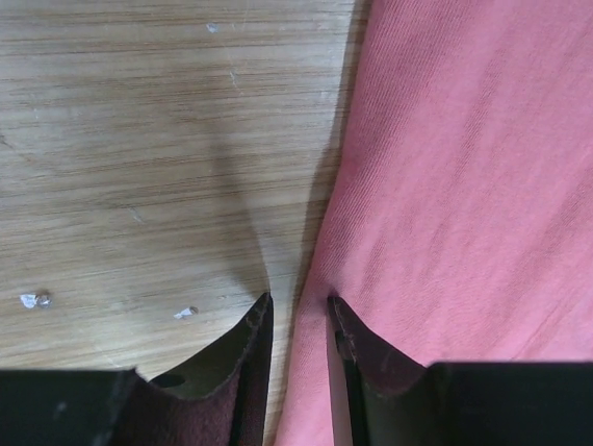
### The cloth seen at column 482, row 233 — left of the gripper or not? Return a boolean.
False

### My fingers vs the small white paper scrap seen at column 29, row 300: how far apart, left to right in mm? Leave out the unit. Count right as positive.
-83

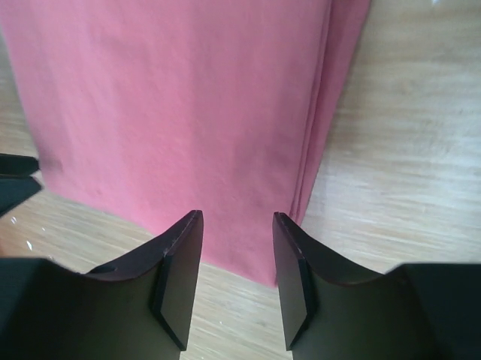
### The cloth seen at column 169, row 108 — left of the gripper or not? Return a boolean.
True

